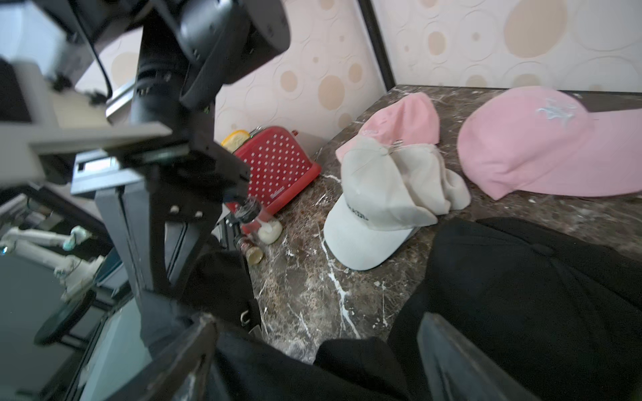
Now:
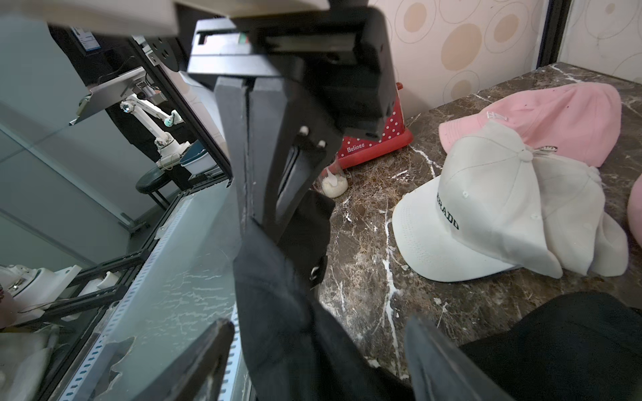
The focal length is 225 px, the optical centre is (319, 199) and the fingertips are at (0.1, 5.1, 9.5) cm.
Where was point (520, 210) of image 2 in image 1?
[392, 187]
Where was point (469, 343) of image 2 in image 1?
[406, 302]
